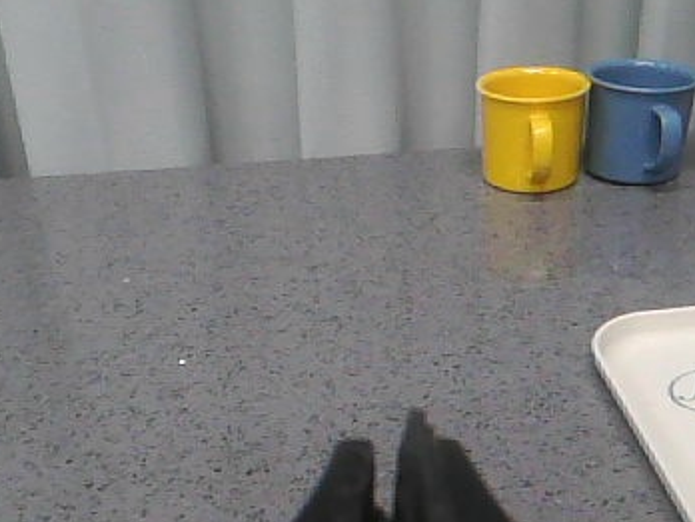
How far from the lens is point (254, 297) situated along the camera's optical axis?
546mm

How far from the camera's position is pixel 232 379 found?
47.1cm

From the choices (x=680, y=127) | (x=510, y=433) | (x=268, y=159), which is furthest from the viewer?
(x=268, y=159)

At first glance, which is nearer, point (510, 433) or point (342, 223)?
point (510, 433)

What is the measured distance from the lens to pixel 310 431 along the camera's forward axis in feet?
1.408

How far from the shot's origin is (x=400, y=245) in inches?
23.46

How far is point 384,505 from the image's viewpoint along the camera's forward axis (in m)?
0.385

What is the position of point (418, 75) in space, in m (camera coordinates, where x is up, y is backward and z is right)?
(0.139, -0.735, 0.053)

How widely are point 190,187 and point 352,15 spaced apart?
0.167 m

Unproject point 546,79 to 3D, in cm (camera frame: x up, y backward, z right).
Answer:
(12.5, -67.3, 13.7)

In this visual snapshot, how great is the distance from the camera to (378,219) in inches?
25.00

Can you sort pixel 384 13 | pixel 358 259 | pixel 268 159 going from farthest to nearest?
pixel 268 159 > pixel 384 13 > pixel 358 259

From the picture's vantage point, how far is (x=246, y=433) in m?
0.432

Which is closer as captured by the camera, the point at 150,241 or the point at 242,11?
the point at 150,241

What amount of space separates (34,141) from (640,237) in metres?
0.431

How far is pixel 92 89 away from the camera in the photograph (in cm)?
71.0

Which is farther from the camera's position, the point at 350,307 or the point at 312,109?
the point at 312,109

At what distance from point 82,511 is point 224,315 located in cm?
16.0

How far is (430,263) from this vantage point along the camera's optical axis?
57.1 centimetres

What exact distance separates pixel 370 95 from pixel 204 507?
40.7cm

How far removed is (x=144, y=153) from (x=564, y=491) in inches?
17.88

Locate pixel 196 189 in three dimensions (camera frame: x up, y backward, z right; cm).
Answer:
(5.1, -70.0, -10.6)

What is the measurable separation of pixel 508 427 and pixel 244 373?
0.435 ft
